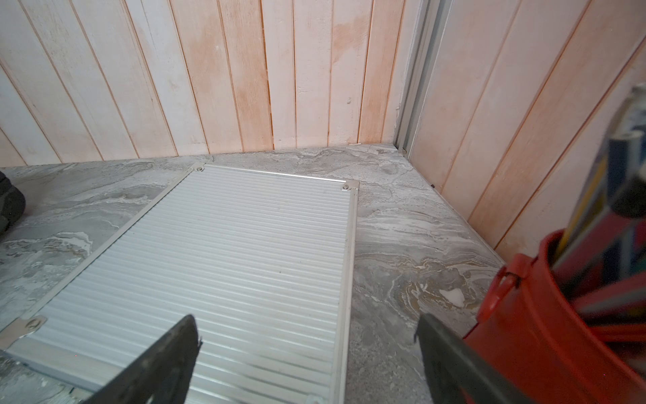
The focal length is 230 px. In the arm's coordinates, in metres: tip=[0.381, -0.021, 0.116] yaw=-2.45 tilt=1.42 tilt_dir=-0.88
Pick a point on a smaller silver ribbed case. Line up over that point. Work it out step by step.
Smaller silver ribbed case: pixel (226, 262)
Spot straight below the gripper: below the picture
Gap right in the picture ≈ -0.068 m
Gap up in the picture ≈ 0.070 m
Picture right, in the arm's axes = (cos(yaw), sin(yaw)) = (cos(-2.45), sin(-2.45)) = (-0.770, -0.638)
Picture up, in the arm's axes = (-sin(yaw), cos(yaw)) = (0.638, -0.770)
Move = gap right × picture right + gap up × picture up = -0.068 × (-0.770, -0.638) + 0.070 × (0.638, -0.770) = (0.097, -0.011) m
Target = tip + move = (0.381, -0.021) + (0.097, -0.011) = (0.478, -0.032) m
Distance to move = √(0.097² + (-0.011)²) = 0.098 m
Lined up before moving (within 0.02 m)? 0.098 ≥ 0.02, so no
